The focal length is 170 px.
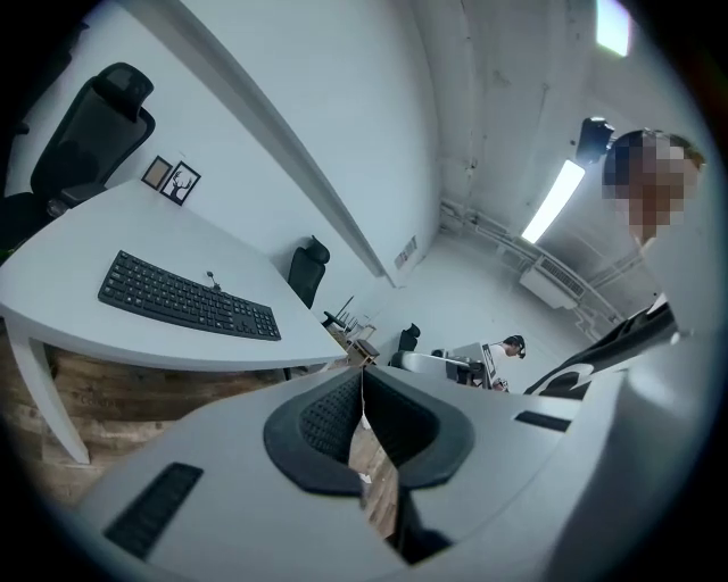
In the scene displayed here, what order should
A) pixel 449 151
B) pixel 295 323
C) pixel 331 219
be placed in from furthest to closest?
pixel 449 151 > pixel 331 219 > pixel 295 323

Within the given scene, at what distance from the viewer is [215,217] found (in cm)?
80.0

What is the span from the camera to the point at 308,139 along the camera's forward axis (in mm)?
796

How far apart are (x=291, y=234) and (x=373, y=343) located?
229.3cm

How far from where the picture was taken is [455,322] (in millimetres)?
2634

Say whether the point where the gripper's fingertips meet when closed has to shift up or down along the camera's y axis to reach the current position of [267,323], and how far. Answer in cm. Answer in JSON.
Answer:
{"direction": "down", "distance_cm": 5.0}

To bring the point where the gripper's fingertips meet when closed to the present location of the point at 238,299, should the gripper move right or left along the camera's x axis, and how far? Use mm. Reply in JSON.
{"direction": "left", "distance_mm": 342}

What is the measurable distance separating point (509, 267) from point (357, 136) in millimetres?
3275

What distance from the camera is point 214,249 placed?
59.4 cm

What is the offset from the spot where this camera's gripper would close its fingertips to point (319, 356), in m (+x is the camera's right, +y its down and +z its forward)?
(-0.152, 0.180, 0.434)

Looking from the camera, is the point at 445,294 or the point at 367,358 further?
the point at 445,294

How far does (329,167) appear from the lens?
3.279 ft

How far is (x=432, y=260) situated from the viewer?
309.7 centimetres

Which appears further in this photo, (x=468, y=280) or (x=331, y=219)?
(x=468, y=280)

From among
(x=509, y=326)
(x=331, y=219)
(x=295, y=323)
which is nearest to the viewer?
(x=295, y=323)

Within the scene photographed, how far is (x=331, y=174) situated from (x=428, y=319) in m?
2.569

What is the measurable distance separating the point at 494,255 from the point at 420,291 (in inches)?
63.75

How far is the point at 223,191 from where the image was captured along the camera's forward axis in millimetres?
755

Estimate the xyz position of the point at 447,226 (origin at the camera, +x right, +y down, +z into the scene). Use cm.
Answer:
(163.5, -115.6, 297.3)

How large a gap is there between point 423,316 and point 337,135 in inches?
107.38

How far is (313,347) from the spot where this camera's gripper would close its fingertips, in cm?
51.6

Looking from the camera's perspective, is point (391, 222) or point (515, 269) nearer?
point (391, 222)

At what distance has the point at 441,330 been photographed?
2.665 meters

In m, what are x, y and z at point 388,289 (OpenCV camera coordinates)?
(0.481, 0.039, 3.074)

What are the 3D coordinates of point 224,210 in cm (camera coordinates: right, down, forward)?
(-82.7, -46.2, 82.0)

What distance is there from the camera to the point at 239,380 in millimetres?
920

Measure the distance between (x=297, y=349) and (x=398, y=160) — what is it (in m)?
1.738
